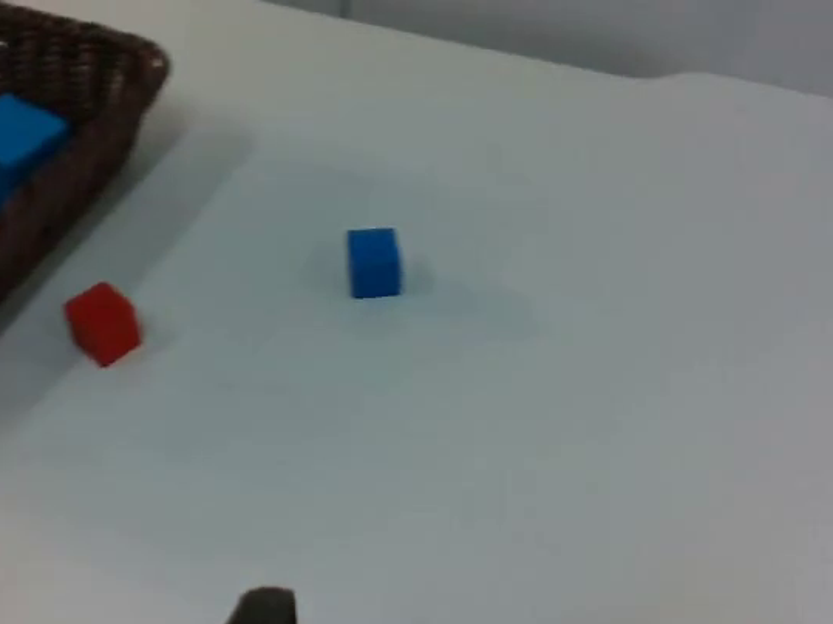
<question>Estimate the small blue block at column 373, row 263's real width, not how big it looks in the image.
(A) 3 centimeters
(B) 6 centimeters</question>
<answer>A</answer>
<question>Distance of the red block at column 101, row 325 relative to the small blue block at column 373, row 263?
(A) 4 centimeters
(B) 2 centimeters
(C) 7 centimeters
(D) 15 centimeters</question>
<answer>D</answer>
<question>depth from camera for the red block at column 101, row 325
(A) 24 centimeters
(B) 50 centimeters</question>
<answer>B</answer>
